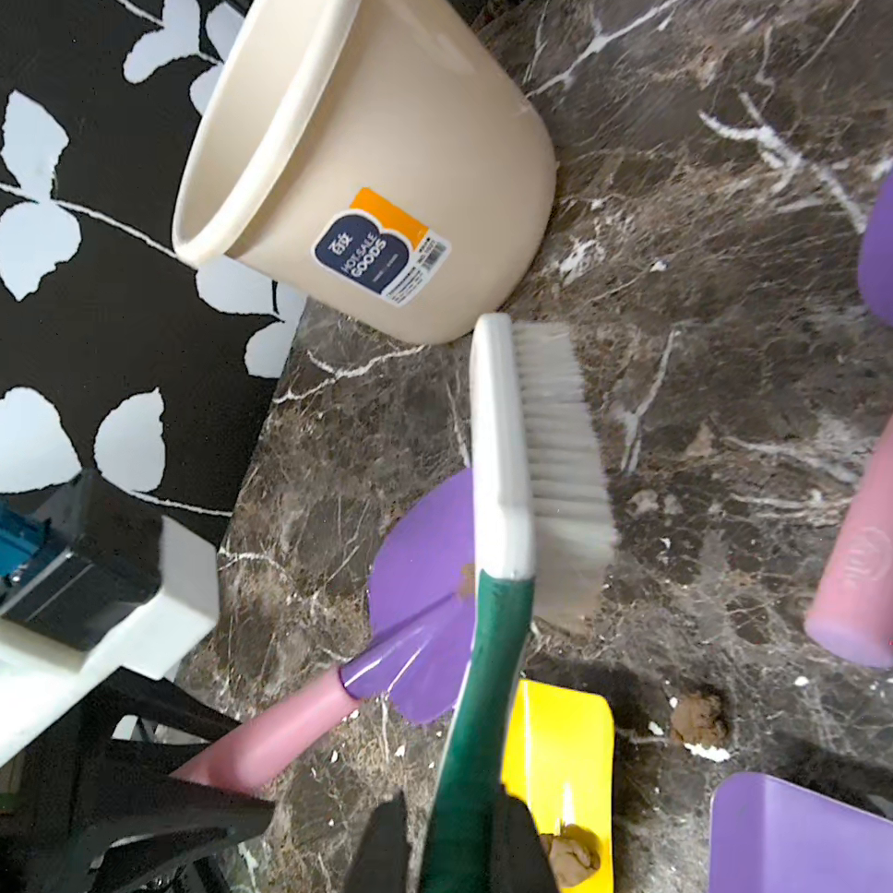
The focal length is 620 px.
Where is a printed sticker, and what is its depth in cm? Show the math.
Location: (381, 247)
Edge pixels: (334, 218), (427, 280)
Apparent size = √((427 - 334)² + (280 - 218)²) = 112 px
Physical size ≈ 6.4 cm
Depth = focal length · physical size / apparent size = 620 · 6.4 / 112 = 35.4 cm
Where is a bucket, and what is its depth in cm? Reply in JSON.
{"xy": [369, 178], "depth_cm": 32.0}
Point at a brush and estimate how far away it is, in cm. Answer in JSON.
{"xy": [547, 539], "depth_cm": 12.0}
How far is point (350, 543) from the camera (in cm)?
47.7
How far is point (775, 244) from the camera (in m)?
0.282
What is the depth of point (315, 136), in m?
0.295
